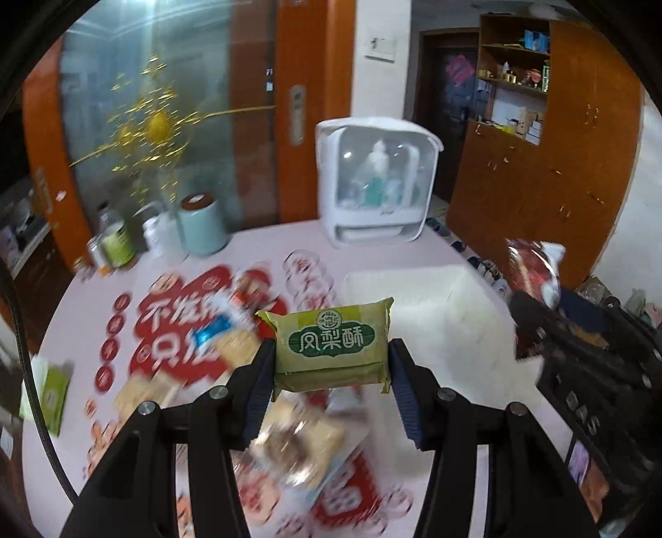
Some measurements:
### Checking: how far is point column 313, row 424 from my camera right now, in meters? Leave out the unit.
0.275

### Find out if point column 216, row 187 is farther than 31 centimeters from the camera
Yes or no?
Yes

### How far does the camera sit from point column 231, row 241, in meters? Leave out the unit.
0.629

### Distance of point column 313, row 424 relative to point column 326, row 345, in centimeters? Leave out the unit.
22.3

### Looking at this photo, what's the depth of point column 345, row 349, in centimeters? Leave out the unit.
10.7

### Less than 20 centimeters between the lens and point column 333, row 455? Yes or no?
No

